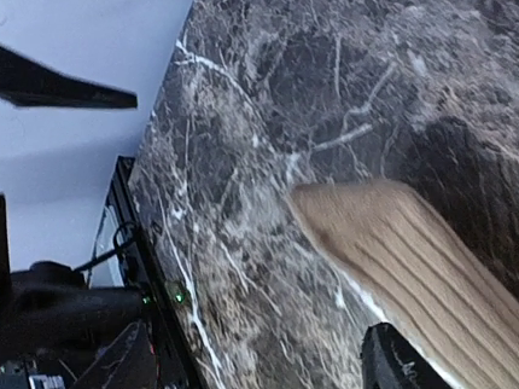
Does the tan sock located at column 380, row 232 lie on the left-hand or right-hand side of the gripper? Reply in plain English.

To line up with the tan sock located at column 380, row 232, the gripper must shift right.

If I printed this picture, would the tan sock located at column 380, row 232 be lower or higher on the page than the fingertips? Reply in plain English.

In the picture, the tan sock located at column 380, row 232 appears higher than the fingertips.

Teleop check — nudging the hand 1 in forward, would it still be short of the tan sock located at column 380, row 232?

yes

